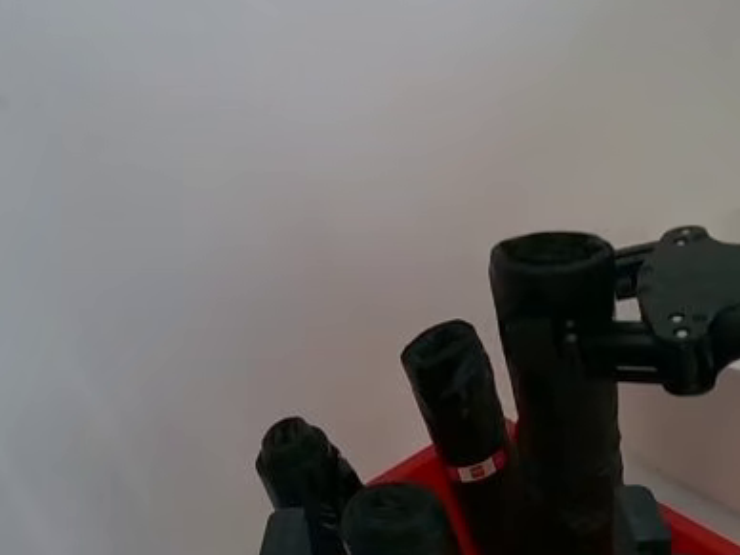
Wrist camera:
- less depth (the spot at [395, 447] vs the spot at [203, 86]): The spot at [203, 86].
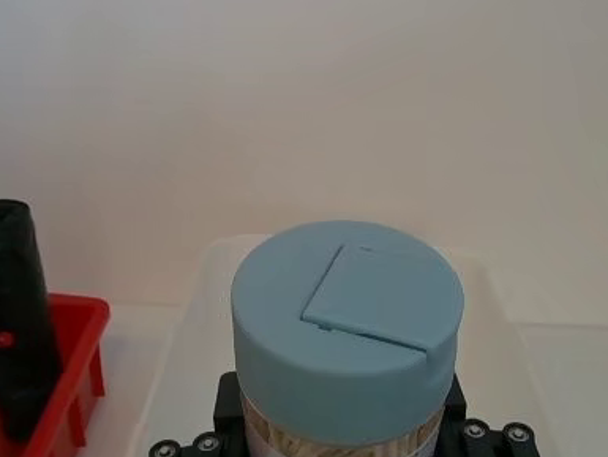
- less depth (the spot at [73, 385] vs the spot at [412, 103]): The spot at [73, 385].
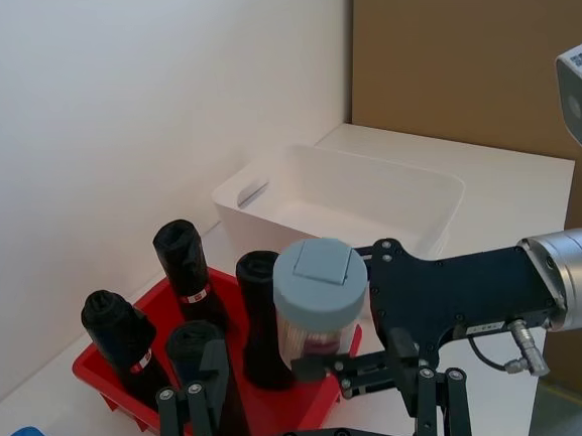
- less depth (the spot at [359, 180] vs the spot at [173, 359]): The spot at [173, 359].
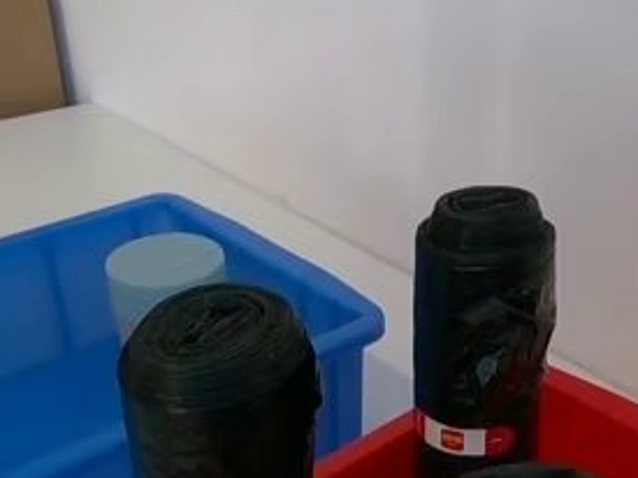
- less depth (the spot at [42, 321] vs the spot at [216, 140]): The spot at [42, 321].
